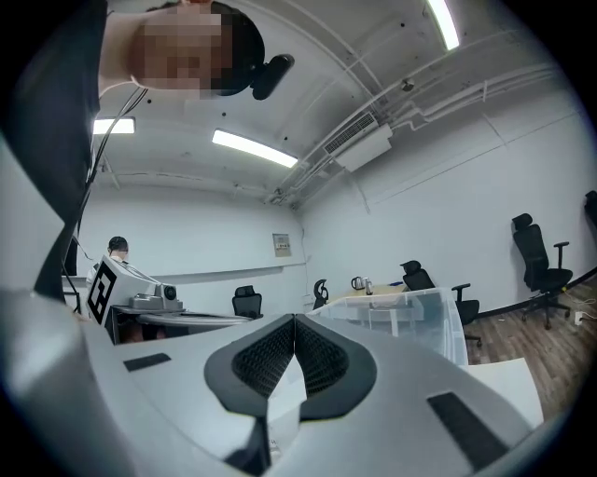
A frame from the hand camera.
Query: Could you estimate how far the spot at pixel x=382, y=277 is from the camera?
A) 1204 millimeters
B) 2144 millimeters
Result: B
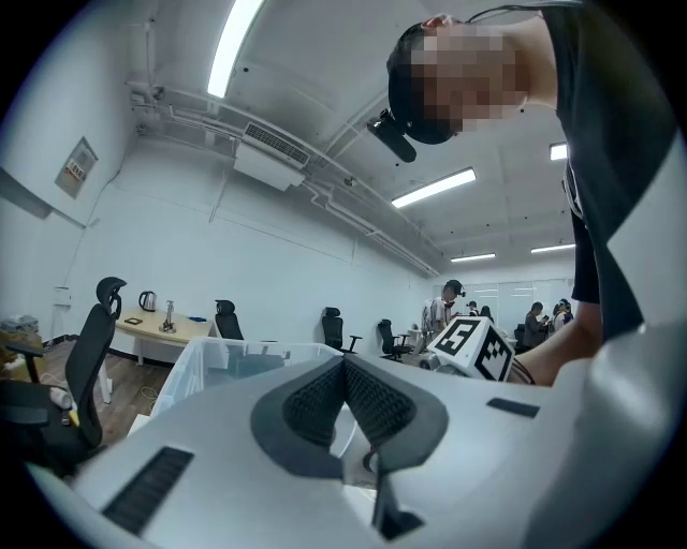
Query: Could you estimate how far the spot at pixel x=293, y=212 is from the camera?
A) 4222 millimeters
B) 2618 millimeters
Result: B
